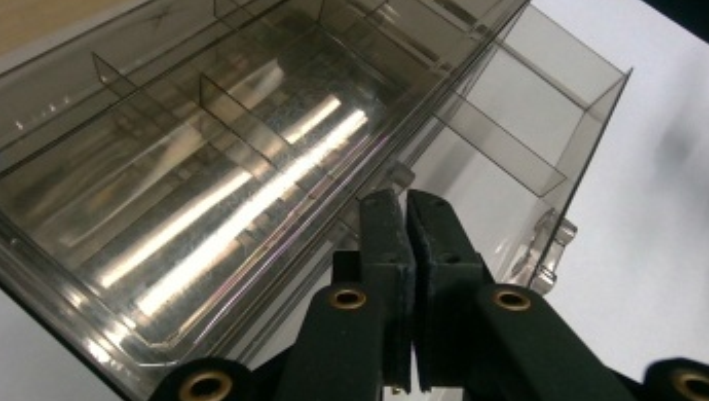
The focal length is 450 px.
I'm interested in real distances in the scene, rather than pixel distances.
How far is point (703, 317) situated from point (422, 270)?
0.294 metres

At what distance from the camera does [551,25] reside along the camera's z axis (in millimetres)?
210

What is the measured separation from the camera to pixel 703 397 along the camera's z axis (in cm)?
5.3

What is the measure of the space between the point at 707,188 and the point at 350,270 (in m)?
0.372

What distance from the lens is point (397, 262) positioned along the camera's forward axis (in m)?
0.080

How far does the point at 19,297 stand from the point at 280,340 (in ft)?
0.407

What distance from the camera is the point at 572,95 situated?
8.84 inches

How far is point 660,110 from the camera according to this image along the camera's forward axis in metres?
0.370

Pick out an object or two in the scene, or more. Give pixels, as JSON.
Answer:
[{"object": "box", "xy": [235, 159]}]

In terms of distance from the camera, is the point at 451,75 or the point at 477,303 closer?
the point at 477,303

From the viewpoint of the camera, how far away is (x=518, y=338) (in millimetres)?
62

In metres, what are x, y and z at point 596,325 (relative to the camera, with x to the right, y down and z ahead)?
(0.141, 0.073, 0.256)

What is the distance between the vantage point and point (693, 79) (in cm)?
40.5

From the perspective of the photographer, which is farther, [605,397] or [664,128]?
[664,128]

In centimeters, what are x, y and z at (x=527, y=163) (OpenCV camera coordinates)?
(7.1, -1.5, 18.3)

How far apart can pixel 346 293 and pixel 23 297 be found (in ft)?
0.245

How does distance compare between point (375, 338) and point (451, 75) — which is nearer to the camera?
point (375, 338)

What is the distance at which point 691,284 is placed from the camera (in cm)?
28.9
